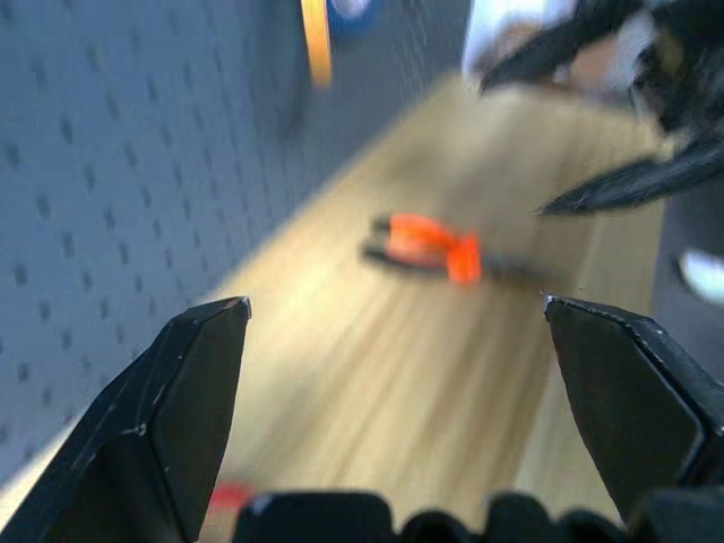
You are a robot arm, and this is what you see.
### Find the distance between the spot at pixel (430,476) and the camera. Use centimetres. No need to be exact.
24 centimetres

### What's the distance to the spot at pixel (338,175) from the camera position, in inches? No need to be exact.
17 inches

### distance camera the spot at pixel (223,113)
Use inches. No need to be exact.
11 inches

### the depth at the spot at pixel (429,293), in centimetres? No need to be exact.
33 centimetres

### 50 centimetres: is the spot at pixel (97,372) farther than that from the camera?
no

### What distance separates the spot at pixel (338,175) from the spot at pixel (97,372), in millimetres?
262 millimetres

